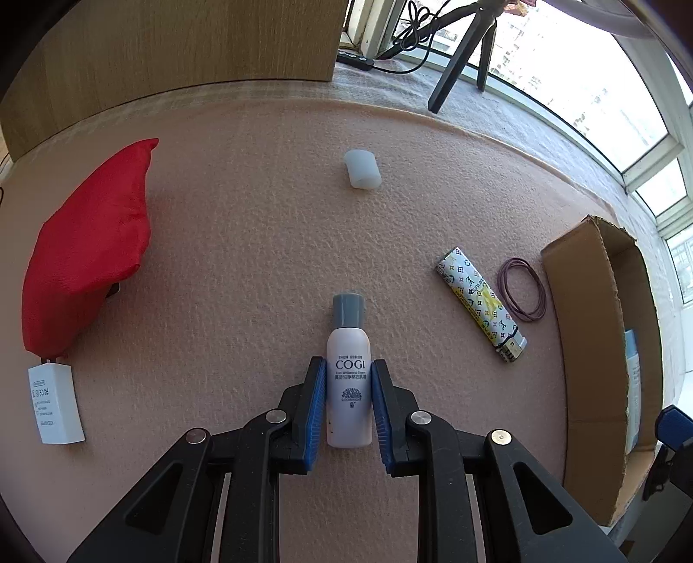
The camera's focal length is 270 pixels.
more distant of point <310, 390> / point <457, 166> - Point <457, 166>
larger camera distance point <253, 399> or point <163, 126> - Point <163, 126>
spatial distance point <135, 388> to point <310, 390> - 9.8 cm
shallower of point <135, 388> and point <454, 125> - Point <135, 388>
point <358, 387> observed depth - 10.3 cm
